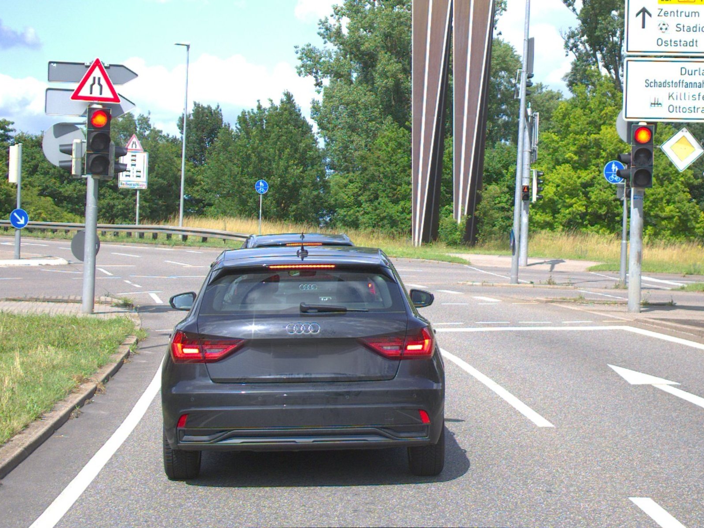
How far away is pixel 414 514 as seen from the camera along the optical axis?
8.24m

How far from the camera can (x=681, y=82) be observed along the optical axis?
2639cm

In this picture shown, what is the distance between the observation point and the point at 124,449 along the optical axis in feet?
35.1

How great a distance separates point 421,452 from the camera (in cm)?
897

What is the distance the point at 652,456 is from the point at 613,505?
6.42 feet

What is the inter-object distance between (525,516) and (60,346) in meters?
9.36

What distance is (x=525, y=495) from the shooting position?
28.6 ft

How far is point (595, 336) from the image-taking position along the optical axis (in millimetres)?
20761

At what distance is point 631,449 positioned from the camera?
1050 cm

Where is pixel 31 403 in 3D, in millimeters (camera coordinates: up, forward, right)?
(-1075, 11704, -2477)

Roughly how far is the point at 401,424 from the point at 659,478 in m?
1.86

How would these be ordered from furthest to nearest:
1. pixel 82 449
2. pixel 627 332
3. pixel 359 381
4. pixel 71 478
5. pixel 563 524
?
pixel 627 332 → pixel 82 449 → pixel 71 478 → pixel 359 381 → pixel 563 524

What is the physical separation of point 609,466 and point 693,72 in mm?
17701

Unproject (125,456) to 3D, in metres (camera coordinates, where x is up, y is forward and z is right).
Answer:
(-1.30, 10.30, -1.54)

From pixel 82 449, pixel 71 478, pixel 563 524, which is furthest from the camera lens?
pixel 82 449

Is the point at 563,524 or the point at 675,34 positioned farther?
the point at 675,34

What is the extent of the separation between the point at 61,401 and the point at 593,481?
4856 millimetres

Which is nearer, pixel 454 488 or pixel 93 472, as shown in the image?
pixel 454 488

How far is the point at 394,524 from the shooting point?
788 centimetres

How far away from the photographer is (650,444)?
1082 cm

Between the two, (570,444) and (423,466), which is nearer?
(423,466)

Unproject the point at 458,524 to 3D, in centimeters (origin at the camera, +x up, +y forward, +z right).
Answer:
(-135, 784, 55)

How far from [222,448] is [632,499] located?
93.5 inches
